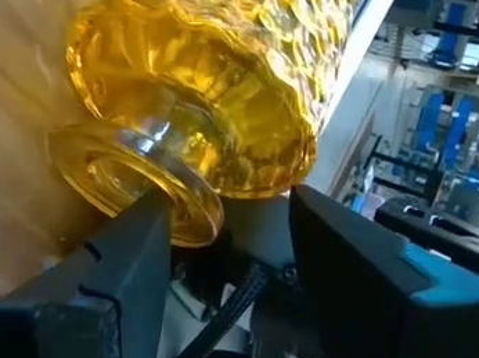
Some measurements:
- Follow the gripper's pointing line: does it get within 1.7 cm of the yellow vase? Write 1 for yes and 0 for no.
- 0
